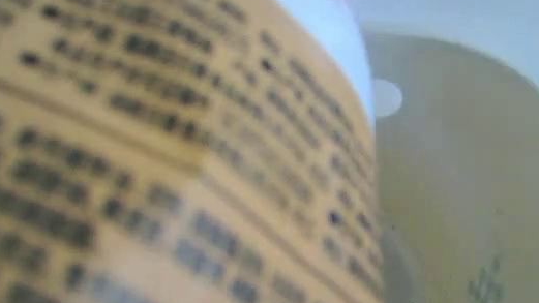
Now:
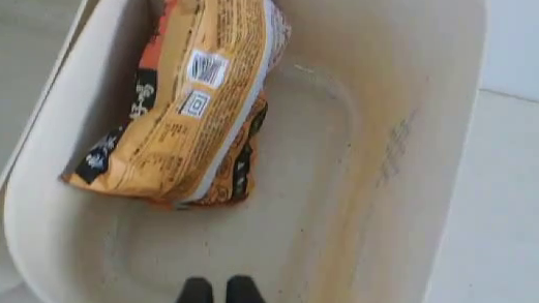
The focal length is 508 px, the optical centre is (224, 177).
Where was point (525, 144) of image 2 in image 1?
out of view
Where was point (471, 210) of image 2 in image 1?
out of view
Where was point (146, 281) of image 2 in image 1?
out of view
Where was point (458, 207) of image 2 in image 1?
out of view
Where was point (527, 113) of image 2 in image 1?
out of view
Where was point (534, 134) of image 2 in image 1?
out of view
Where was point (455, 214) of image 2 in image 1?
out of view
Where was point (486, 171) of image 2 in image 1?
out of view
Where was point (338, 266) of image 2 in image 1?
out of view
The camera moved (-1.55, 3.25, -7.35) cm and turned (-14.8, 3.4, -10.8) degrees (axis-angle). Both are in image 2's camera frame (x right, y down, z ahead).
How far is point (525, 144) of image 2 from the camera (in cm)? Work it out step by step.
Match in image 1: out of view, so can't triangulate
Depth ≈ 39.3 cm
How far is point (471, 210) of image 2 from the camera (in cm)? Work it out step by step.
Match in image 1: out of view, so can't triangulate
Depth ≈ 37.4 cm
